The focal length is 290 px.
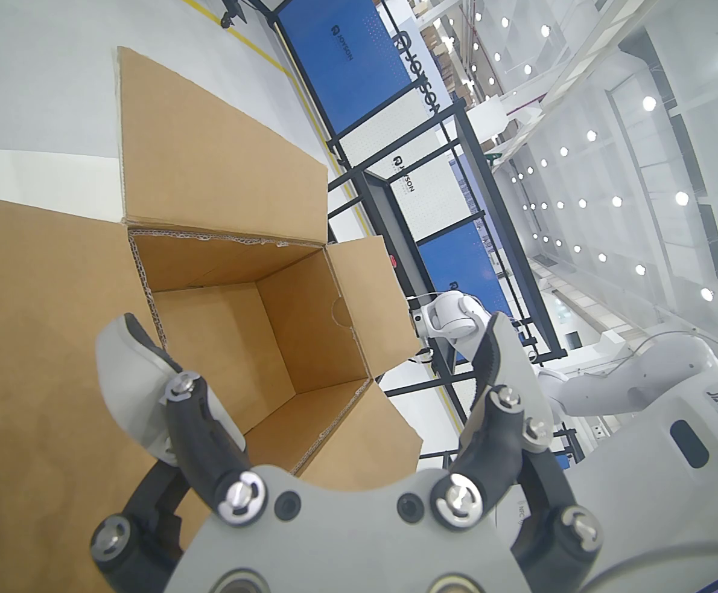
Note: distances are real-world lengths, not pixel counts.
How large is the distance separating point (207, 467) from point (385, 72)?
3.441 meters

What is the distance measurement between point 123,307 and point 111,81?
157.4cm

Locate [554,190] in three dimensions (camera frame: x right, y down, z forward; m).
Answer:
(3.663, -1.981, 5.391)

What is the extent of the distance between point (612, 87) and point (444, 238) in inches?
148.06

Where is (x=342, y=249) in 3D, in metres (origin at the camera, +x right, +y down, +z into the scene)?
(-0.027, -0.077, 0.476)

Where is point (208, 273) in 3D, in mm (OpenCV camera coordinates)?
(-186, -29, 349)

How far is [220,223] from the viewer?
252 millimetres

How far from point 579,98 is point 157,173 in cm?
607.5

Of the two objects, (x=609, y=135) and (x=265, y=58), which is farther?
(x=609, y=135)

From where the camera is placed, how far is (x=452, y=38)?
4.309 metres

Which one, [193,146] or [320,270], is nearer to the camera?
[193,146]

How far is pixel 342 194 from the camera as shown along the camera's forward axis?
291.4 centimetres

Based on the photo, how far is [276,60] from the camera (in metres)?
2.667

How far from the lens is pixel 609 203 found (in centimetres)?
453.2

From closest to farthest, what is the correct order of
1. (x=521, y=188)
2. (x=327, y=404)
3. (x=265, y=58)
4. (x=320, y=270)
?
(x=327, y=404)
(x=320, y=270)
(x=265, y=58)
(x=521, y=188)

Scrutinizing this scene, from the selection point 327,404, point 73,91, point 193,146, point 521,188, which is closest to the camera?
point 193,146

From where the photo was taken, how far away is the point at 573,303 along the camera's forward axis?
205.52 inches

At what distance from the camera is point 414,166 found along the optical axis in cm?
137.3

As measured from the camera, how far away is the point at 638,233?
13.880ft

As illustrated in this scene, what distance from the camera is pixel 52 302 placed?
0.126m

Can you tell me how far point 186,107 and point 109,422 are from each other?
0.228 meters

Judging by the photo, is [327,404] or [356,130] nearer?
[327,404]

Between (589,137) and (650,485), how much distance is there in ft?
19.195
